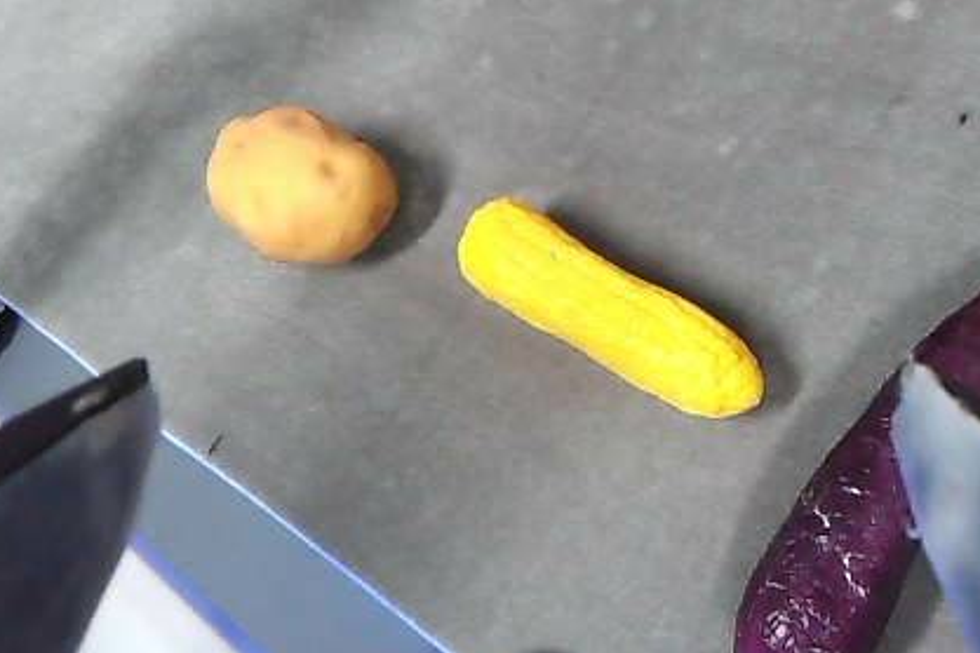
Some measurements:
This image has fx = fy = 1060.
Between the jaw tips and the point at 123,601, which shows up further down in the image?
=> The point at 123,601
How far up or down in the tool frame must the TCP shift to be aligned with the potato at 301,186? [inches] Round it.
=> 3 down
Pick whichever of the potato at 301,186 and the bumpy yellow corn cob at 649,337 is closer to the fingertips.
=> bumpy yellow corn cob
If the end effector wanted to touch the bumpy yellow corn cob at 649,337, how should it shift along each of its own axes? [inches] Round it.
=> 2 to the right, 4 down, 8 forward
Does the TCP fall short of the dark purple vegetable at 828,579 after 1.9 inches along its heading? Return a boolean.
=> True
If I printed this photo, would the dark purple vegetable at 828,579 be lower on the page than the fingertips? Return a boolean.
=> True
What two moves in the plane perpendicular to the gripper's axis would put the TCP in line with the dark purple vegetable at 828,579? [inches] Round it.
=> 3 to the right, 5 down
